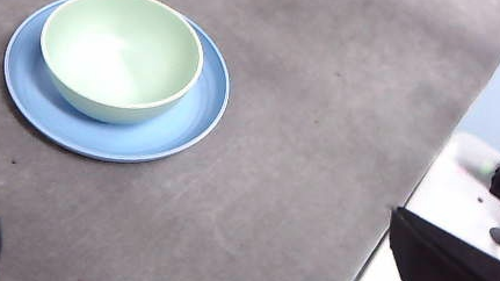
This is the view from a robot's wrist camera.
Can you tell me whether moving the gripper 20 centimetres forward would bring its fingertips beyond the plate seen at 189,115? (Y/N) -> N.
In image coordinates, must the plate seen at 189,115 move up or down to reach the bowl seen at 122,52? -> Up.
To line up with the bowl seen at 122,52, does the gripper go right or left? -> Left.
